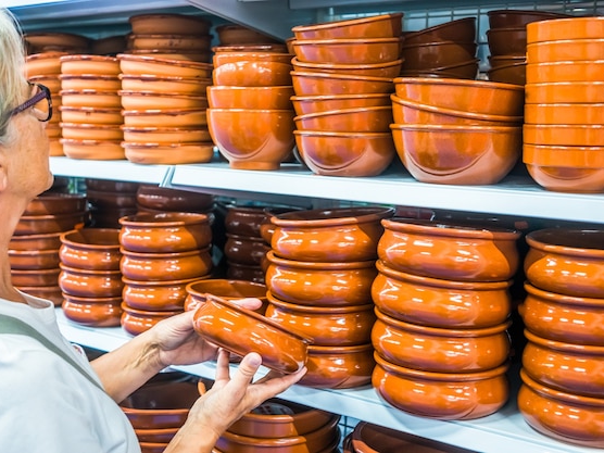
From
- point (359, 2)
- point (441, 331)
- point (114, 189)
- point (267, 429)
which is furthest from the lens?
point (114, 189)

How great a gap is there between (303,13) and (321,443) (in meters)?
0.99

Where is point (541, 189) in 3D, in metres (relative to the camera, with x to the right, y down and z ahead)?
(0.37, -0.06, 1.09)

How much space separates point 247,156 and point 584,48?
646mm

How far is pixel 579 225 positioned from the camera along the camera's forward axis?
1372mm

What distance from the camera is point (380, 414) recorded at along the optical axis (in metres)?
1.19

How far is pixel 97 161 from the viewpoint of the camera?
1.66 m

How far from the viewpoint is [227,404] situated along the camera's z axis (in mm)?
1147

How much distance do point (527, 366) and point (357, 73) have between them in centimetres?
55

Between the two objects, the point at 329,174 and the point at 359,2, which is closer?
the point at 329,174

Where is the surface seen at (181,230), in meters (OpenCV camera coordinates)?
(-0.26, 0.01, 1.57)

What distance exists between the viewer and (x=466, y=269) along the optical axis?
42.5 inches

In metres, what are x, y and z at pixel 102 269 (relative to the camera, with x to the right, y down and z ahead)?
(-0.48, 0.10, 1.70)

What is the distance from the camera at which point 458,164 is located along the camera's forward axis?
1085 mm

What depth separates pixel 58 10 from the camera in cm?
190

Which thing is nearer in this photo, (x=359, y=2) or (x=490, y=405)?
(x=490, y=405)

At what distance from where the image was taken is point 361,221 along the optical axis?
1226mm

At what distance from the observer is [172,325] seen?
1363mm

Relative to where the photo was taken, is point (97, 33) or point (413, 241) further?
point (97, 33)

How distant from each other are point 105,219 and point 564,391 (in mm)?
1383

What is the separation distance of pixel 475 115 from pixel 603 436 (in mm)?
503

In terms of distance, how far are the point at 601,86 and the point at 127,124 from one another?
1.01 metres

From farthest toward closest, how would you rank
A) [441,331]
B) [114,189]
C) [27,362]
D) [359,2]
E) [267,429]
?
[114,189] > [359,2] > [267,429] > [441,331] > [27,362]
